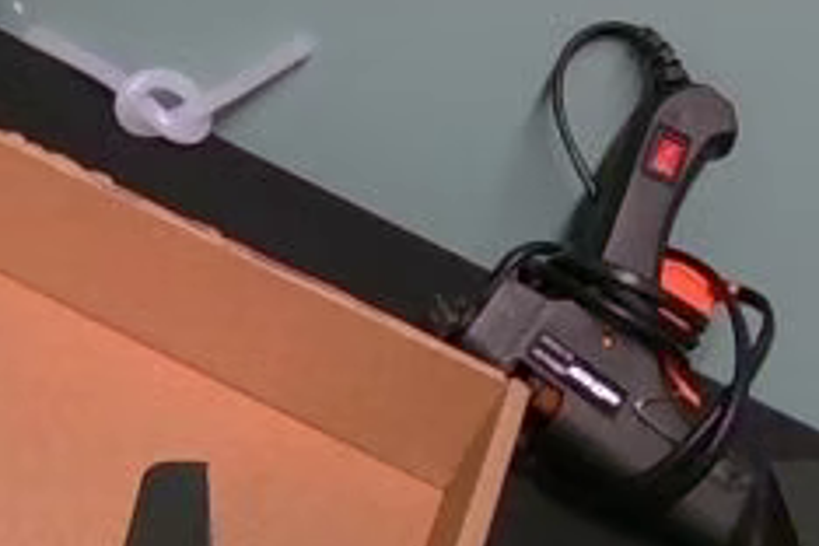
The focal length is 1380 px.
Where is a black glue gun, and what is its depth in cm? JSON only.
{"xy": [593, 316], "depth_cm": 35.9}
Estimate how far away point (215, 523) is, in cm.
31.2
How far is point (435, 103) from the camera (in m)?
0.43
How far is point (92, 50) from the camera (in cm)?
46.3
